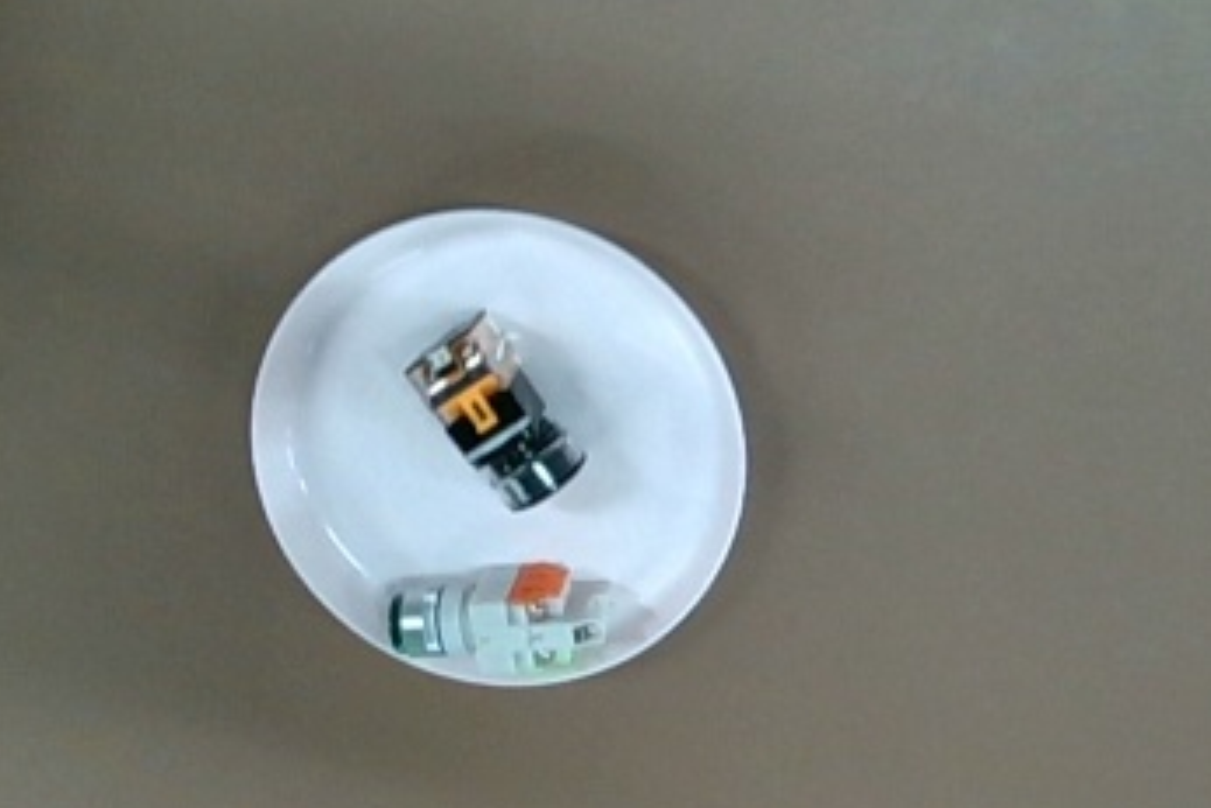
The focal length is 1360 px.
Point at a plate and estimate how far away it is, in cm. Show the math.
Pixel: (656, 438)
Edges: (253, 449), (747, 449)
Span in the image = 747 − 253 = 494 px
Physical span ≈ 18.3 cm
Depth = focal length × physical span ÷ span in the image = 1360 × 18.3 ÷ 494 = 50.4 cm
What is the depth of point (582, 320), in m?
0.491
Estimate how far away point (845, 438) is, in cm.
50.9
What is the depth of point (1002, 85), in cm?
46.2
